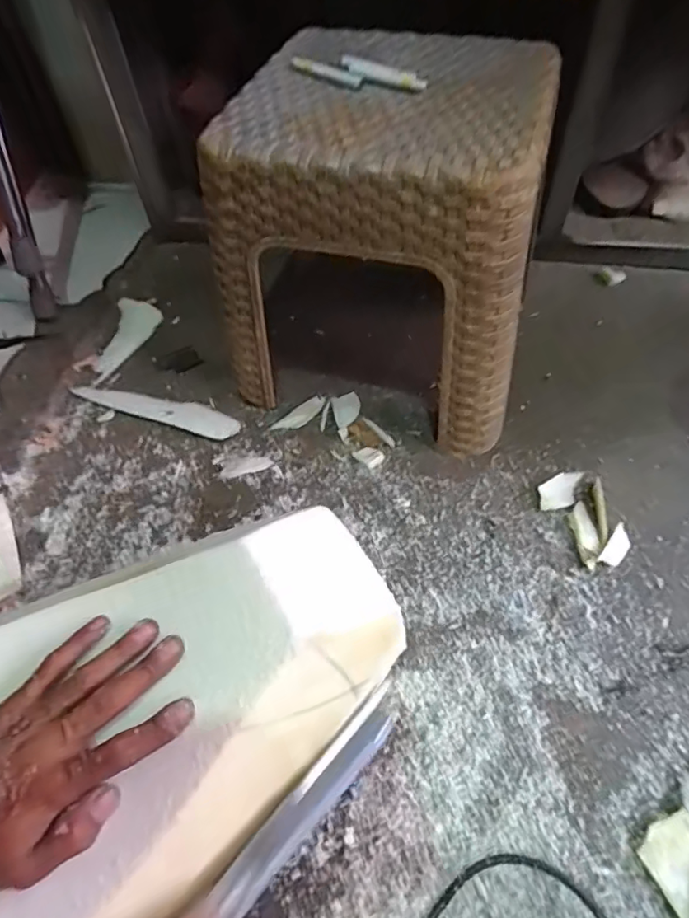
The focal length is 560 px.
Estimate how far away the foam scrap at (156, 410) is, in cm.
68.5
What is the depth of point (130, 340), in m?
0.760
